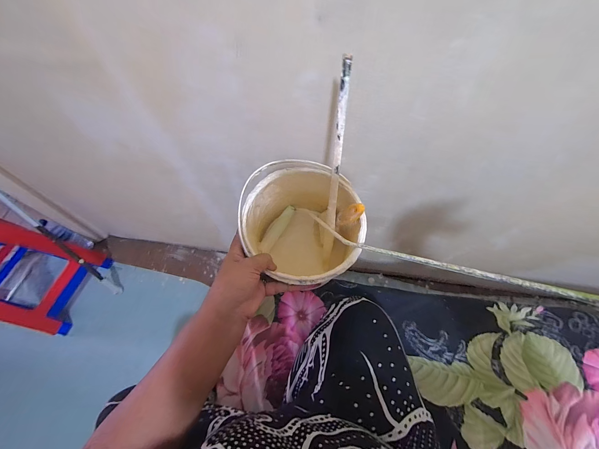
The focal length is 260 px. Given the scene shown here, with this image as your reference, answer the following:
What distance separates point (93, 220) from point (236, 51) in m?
1.087

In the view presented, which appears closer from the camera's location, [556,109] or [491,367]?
[556,109]

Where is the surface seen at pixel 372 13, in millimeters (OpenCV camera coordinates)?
(94, -271, 328)

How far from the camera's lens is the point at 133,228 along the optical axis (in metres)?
1.147

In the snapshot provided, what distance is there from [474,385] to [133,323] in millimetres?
1166

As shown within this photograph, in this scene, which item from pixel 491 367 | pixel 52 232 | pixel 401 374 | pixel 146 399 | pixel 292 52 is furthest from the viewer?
pixel 52 232

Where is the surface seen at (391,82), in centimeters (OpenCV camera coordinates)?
(14.5, -22.2, 40.1)

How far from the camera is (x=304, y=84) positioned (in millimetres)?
412

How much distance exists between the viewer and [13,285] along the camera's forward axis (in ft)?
3.325

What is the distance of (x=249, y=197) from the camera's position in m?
0.382

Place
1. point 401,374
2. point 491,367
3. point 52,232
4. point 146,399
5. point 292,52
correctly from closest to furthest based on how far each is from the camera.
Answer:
point 146,399
point 292,52
point 401,374
point 491,367
point 52,232

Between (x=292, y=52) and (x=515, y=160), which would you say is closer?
(x=292, y=52)

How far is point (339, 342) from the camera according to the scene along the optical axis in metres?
0.432

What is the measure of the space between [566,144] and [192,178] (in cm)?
84.2

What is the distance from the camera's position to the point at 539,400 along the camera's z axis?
0.458 m

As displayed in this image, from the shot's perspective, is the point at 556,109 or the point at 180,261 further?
the point at 180,261

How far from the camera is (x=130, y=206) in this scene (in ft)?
3.429

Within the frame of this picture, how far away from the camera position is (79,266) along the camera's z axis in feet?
3.114

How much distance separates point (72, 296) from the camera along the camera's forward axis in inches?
39.61

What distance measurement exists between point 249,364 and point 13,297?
116.4 centimetres

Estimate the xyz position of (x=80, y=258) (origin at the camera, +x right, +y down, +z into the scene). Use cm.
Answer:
(-76.8, 12.1, 89.8)

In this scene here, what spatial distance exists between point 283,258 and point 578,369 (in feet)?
1.942

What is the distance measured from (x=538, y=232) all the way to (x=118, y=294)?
1449 millimetres
